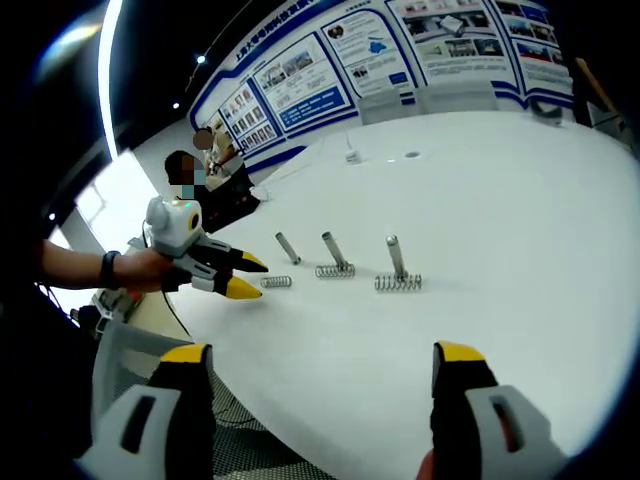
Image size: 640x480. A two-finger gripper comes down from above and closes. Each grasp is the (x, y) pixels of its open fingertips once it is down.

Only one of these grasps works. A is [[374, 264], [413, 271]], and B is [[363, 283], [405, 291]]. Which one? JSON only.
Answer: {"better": "A", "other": "misses"}

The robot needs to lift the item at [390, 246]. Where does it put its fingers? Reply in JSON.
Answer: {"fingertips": [[392, 271], [408, 251]]}

